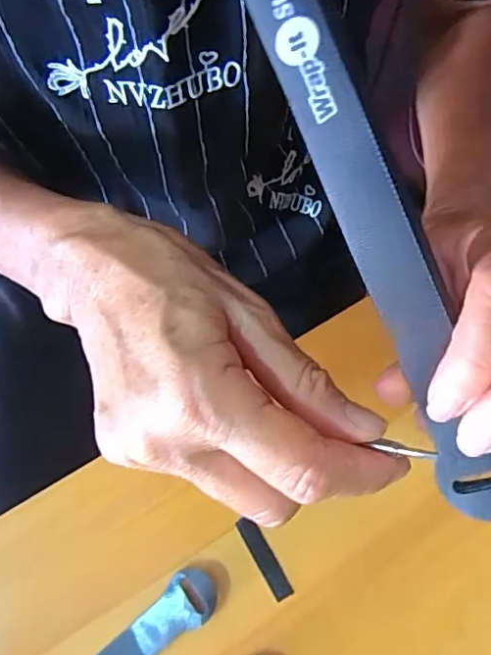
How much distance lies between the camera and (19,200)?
0.231 m

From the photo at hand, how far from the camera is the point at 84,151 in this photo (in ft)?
0.990

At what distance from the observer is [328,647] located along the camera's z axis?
0.300 metres

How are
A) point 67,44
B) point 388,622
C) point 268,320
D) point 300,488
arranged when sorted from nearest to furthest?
point 300,488 < point 268,320 < point 67,44 < point 388,622

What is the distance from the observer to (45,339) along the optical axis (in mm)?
416

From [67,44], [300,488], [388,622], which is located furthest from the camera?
[388,622]

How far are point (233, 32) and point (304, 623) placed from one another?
0.298 meters

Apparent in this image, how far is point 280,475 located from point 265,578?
0.173m

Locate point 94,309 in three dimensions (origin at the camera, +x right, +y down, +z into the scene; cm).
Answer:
(-5.3, -0.7, 19.5)

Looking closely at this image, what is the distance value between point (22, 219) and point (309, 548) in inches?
9.05

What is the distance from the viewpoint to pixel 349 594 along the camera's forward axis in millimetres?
308

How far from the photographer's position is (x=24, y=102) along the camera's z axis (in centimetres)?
25.7

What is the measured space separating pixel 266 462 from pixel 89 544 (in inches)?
7.76

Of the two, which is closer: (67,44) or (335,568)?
(67,44)

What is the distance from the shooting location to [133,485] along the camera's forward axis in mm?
328

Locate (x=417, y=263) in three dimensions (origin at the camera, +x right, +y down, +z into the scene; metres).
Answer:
(0.052, -0.019, 0.161)

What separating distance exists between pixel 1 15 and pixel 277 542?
287mm

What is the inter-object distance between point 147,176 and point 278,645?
25.9cm

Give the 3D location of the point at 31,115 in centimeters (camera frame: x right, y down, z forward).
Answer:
(-10.5, -10.4, 26.6)

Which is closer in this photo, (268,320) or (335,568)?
(268,320)

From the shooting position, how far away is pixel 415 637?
0.991ft

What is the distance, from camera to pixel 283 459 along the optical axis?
0.161 metres

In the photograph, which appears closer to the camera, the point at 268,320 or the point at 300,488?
the point at 300,488
